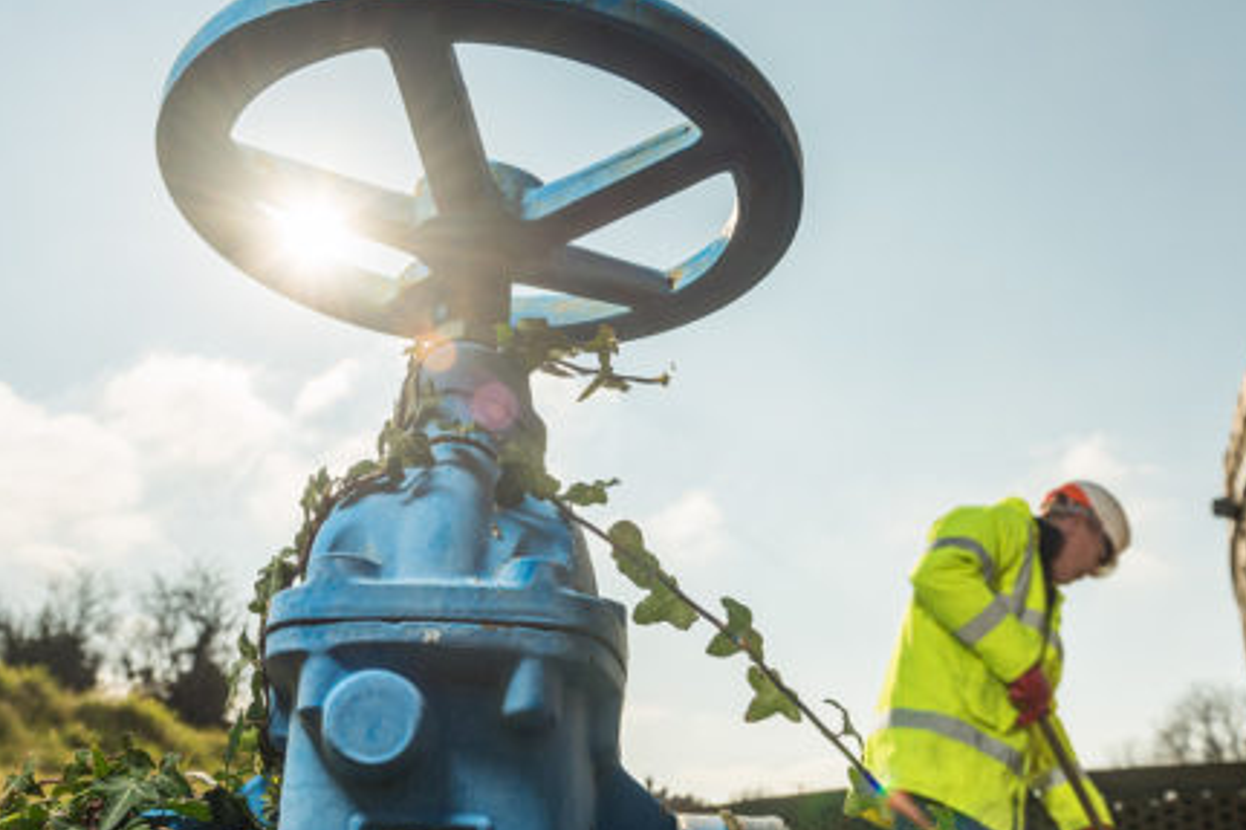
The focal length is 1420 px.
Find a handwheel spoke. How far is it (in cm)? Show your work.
Pixel: (623, 183)
Edges: (527, 224), (712, 146)
Span in pixels = √((712 − 527)² + (224 − 146)²) = 201 px
Physical span ≈ 11.9 cm
Distance from the camera = focal length × physical span / span in pixels = 1420 × 11.9 / 201 = 84.1 cm
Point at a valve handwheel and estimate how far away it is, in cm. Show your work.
Pixel: (463, 183)
Edges: (163, 108), (799, 189)
Span in pixels = √((799 − 163)² + (189 − 108)²) = 641 px
Physical span ≈ 37.7 cm
Distance from the camera = focal length × physical span / span in pixels = 1420 × 37.7 / 641 = 83.5 cm
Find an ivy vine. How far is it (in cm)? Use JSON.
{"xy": [623, 553], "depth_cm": 80.5}
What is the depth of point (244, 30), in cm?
76.0
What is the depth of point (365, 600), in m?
0.667
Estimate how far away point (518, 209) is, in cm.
84.7
